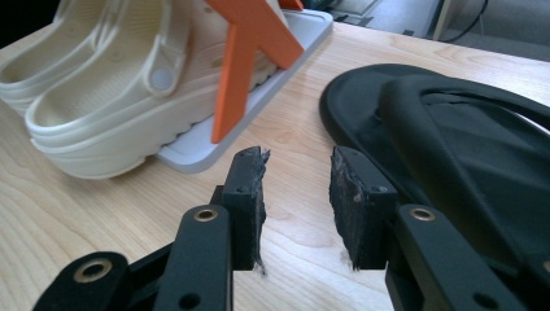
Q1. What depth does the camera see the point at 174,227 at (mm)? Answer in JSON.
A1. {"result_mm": 202}

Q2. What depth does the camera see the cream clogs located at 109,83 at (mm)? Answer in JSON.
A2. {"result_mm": 245}

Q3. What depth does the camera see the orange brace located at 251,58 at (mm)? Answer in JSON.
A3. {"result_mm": 225}

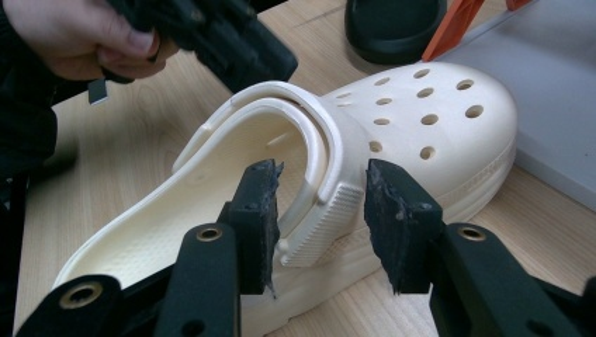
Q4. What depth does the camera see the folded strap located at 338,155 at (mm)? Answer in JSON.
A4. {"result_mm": 100}

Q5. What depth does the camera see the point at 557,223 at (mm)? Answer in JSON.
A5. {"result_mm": 168}

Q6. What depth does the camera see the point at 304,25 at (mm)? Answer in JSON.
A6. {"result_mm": 355}

